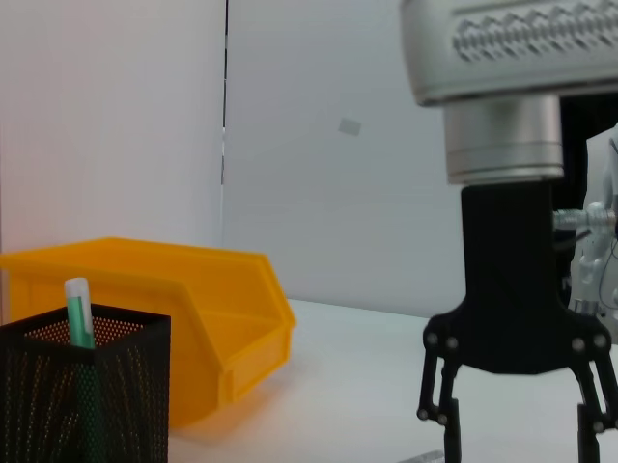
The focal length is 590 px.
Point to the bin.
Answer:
(207, 310)

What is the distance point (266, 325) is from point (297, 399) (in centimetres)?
7.1

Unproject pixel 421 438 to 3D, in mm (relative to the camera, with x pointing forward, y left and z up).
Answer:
(453, -91, -157)

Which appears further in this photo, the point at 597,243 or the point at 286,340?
the point at 597,243

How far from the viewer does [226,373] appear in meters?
0.422

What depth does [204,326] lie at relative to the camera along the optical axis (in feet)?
1.376

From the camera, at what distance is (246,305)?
54.5cm

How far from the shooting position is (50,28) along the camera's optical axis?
0.574 metres

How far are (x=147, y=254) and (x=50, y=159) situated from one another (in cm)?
13.7

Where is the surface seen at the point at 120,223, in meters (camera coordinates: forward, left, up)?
(0.695, 0.215, 0.012)

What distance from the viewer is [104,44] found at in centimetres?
64.3

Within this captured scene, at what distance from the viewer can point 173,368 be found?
0.437 metres

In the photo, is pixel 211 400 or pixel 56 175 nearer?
pixel 211 400

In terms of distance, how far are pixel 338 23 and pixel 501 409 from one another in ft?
1.810

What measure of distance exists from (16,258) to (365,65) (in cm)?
52.4

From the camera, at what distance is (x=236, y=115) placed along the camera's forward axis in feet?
2.903

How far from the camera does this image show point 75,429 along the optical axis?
1.031ft

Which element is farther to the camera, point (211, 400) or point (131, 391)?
point (211, 400)
